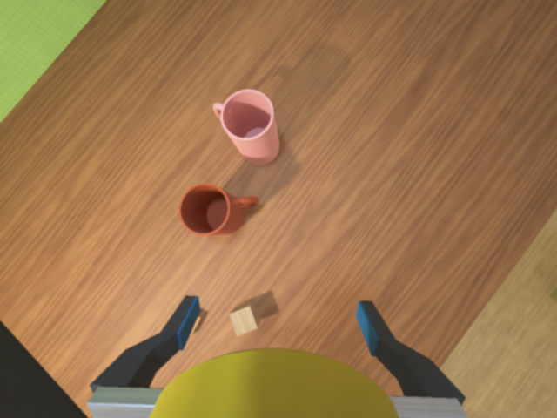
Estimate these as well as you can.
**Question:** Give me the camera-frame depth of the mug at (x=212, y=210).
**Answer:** 15.9 inches

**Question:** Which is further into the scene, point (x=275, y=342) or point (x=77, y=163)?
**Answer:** point (x=77, y=163)

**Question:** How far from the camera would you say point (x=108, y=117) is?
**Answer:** 17.7 inches

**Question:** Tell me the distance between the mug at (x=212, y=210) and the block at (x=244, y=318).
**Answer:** 7.7 inches

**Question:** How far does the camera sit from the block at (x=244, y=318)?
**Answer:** 13.7 inches

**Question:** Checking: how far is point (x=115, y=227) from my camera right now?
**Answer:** 16.6 inches

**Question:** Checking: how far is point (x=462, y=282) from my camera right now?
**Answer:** 14.2 inches

